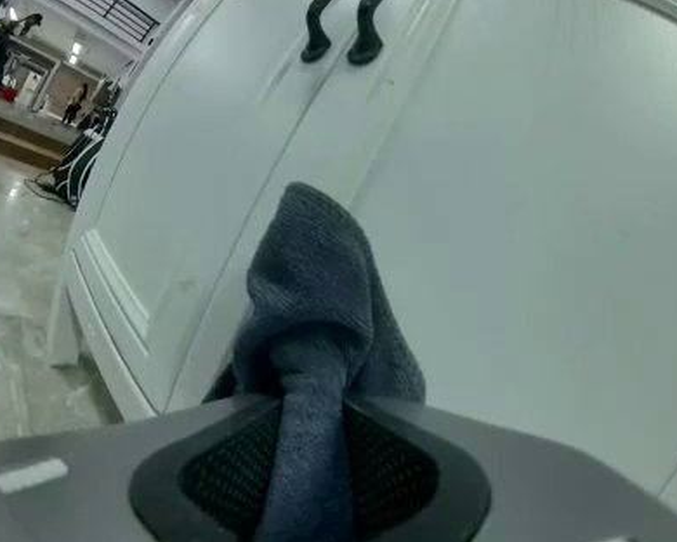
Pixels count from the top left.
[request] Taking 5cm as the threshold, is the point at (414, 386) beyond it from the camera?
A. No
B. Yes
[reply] B
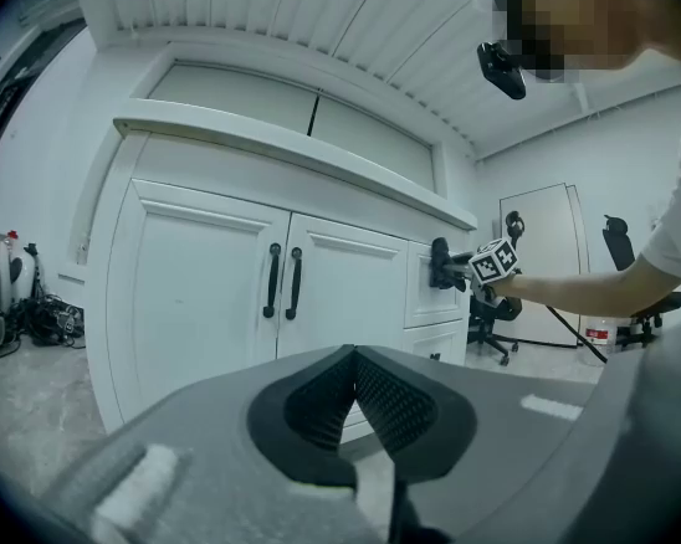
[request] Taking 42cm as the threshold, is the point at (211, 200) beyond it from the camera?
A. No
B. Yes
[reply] A
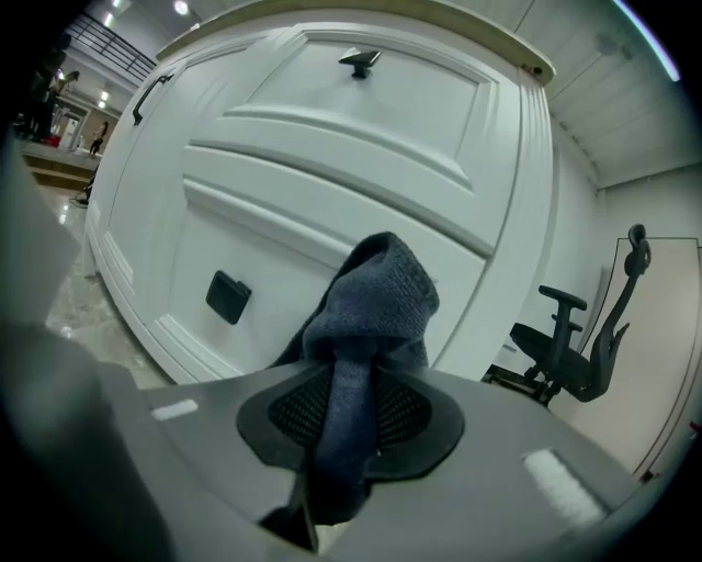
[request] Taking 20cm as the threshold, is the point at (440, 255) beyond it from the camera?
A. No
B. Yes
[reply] A
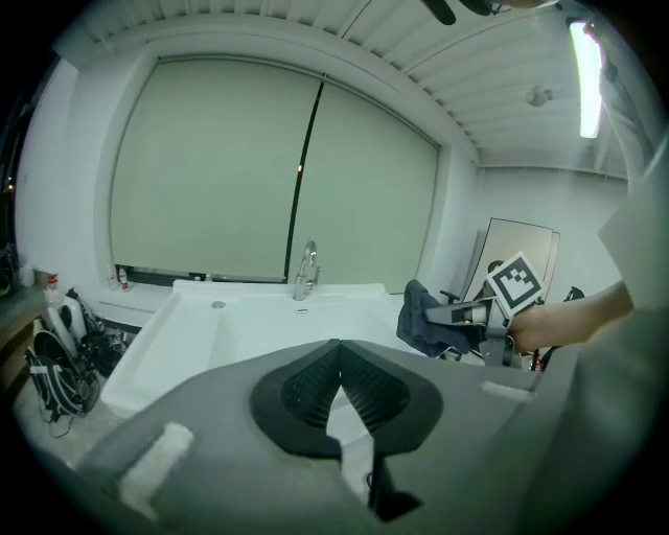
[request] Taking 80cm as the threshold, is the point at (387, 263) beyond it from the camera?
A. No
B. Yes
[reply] B
